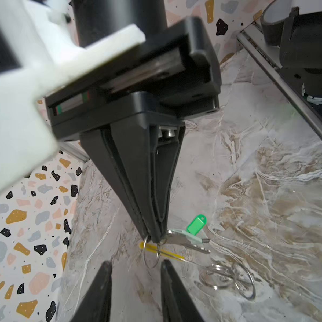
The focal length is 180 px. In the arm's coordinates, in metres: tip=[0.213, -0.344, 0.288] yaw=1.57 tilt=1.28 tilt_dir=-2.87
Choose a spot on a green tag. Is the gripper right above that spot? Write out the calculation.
Green tag: at (196, 224)
Spot straight below the gripper: (261, 309)
Error right in the image ≈ -0.061 m
Error up in the image ≈ 0.135 m
Image right, in the arm's axes = (cos(yaw), sin(yaw)) = (cos(1.57), sin(1.57)) = (0.001, 1.000)
Image up, in the arm's axes = (-sin(yaw), cos(yaw)) = (-1.000, 0.001)
Move = error right · image right + error up · image up = -0.061 · (0.001, 1.000) + 0.135 · (-1.000, 0.001) = (-0.135, -0.061) m
Goal = tip + move = (0.213, -0.344) + (-0.135, -0.061) = (0.078, -0.405) m
Length of the move = √((-0.135)² + (-0.061)²) = 0.148 m
Lined up (within 0.02 m)? 0.148 ≥ 0.02, so no
